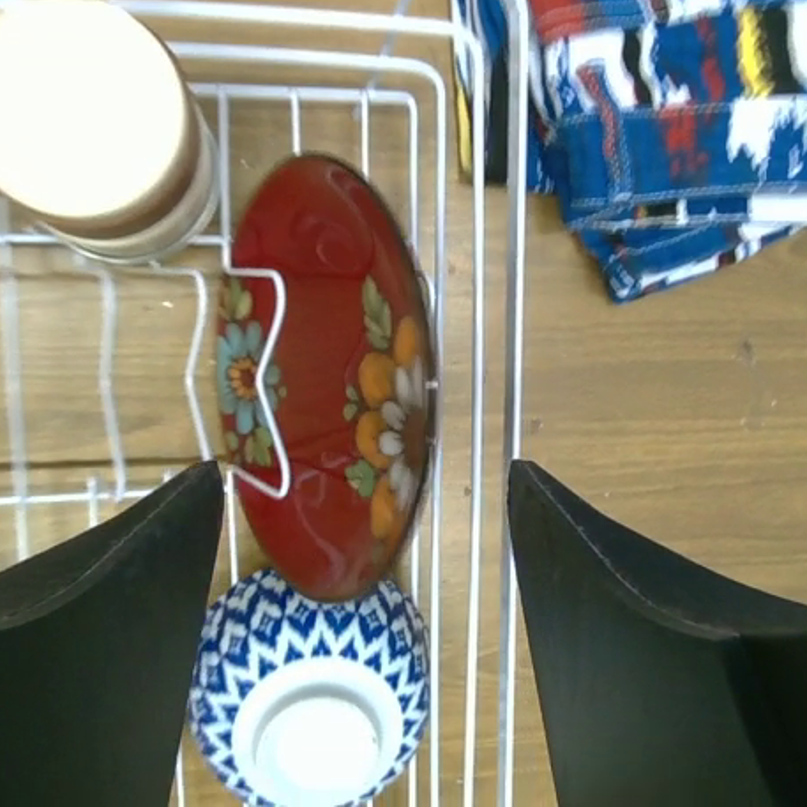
Q: Looking at this photo, what's the depth of the red floral plate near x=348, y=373?
(1) 27.0 inches
(2) 18.9 inches
(3) 9.3 inches
(4) 13.2 inches
A: 3
Q: Follow the gripper's pointing line: does it get within 1 inch of the red floral plate?
(1) No
(2) Yes
A: 1
Q: How much lateral travel brings the tool tip in line with the bowl near x=309, y=691?
(1) 1.0 inches right
(2) 1.0 inches left
A: 2
